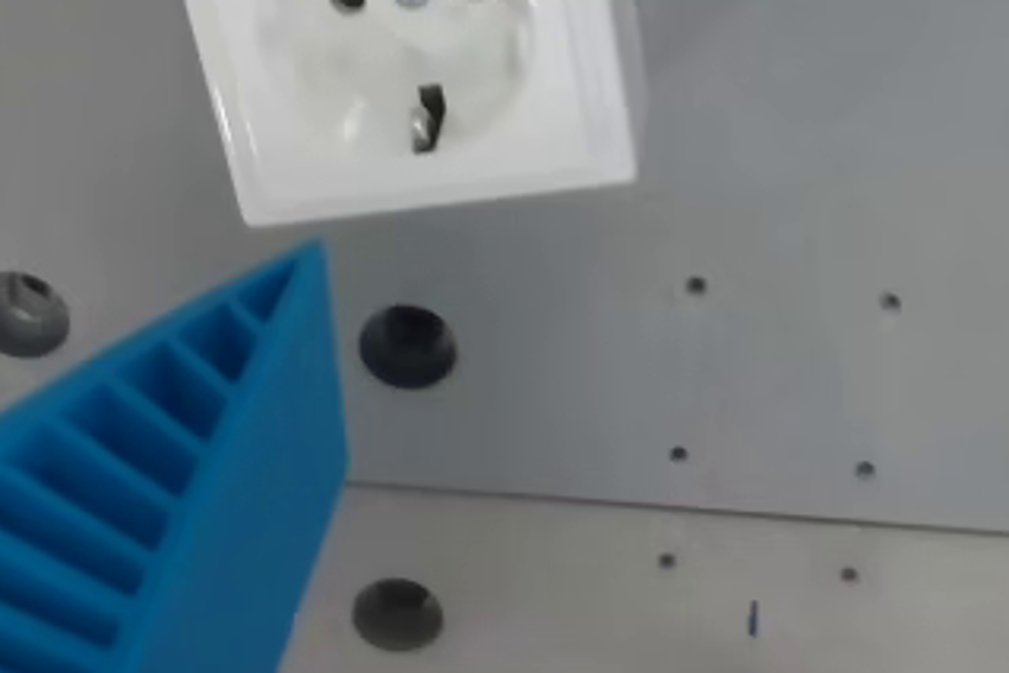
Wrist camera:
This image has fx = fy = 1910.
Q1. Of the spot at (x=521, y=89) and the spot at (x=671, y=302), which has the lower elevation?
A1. The spot at (x=671, y=302).

